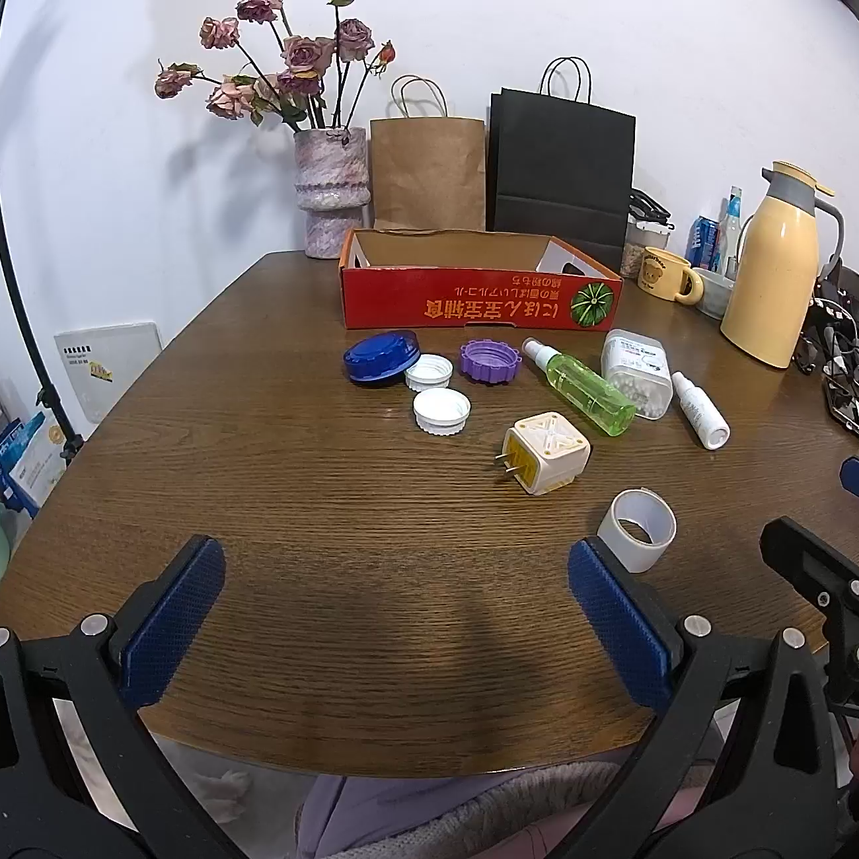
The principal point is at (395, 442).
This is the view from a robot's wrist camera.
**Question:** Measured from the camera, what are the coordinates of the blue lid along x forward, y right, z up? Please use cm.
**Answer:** (32.8, -1.1, 5.1)

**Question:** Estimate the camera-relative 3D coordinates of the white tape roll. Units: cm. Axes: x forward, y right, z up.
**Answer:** (21.4, 15.2, -5.5)

